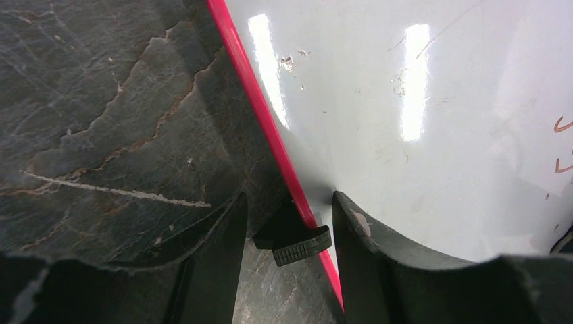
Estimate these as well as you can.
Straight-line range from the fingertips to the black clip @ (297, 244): 2 centimetres.
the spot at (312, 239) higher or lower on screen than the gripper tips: Lower.
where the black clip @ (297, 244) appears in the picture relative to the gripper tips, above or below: Below.
